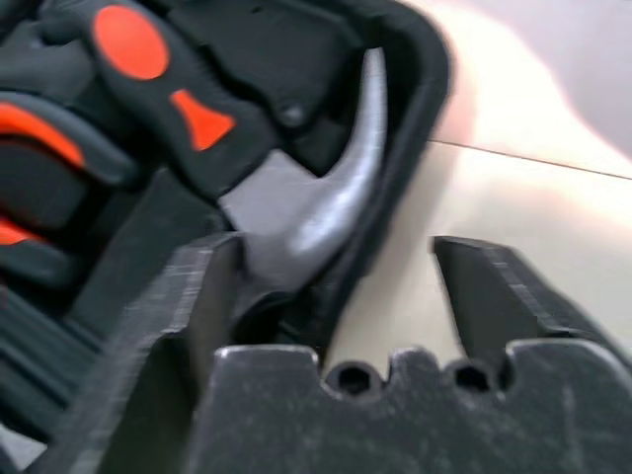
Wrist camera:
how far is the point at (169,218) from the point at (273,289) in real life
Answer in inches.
Straight line: 2.2 in.
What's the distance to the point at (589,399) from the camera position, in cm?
I'd estimate 5.1 cm.
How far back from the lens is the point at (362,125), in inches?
Depth: 4.5 in.
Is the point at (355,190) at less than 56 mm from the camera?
No.
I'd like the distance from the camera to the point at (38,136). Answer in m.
I'd say 0.126 m.
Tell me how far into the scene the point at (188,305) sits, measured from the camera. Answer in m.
The point at (188,305) sits about 0.065 m away.
